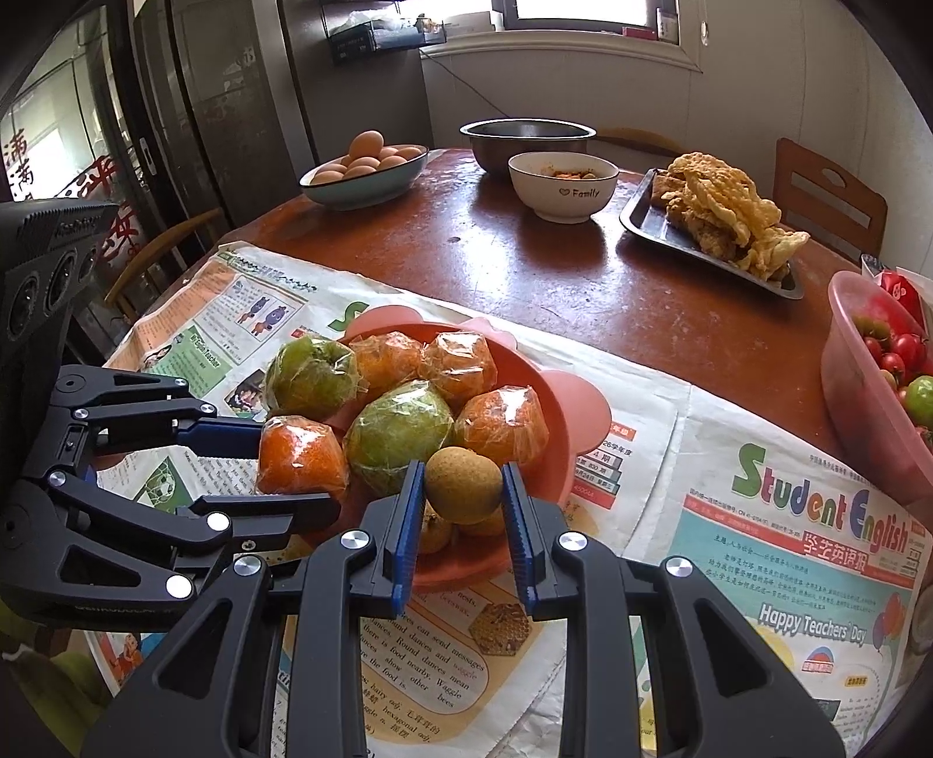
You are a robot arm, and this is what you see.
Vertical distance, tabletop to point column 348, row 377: 4.6 cm
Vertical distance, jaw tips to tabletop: 3.7 cm
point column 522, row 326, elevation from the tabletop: 0.0 cm
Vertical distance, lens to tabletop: 15.9 cm
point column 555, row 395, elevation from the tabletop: 2.8 cm
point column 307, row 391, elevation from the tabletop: 5.1 cm
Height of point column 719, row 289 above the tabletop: 0.0 cm
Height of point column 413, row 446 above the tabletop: 3.9 cm
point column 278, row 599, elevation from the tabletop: 8.5 cm
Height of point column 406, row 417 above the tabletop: 4.1 cm
